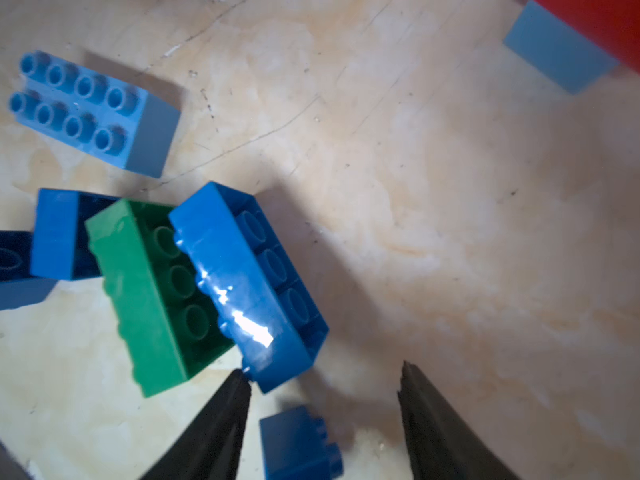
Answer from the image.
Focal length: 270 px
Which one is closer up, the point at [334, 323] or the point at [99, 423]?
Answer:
the point at [334, 323]
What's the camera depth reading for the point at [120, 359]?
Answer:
roughly 13.5 centimeters
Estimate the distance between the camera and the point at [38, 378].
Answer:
roughly 14.5 centimeters
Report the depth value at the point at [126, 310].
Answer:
roughly 9.7 centimeters
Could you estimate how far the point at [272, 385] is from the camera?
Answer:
roughly 8.4 centimeters
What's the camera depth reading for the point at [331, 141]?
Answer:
roughly 11.5 centimeters
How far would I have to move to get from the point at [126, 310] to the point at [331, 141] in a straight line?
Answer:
roughly 9.9 centimeters
